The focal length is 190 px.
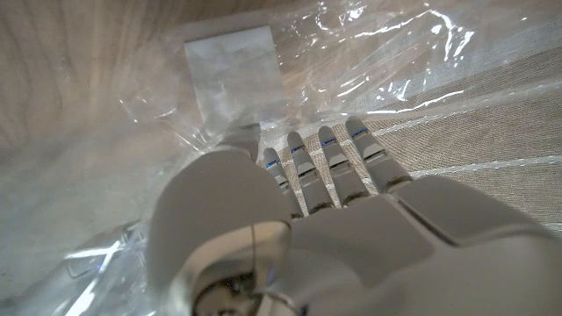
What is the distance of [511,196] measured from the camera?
339 millimetres

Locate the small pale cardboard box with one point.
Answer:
(234, 71)
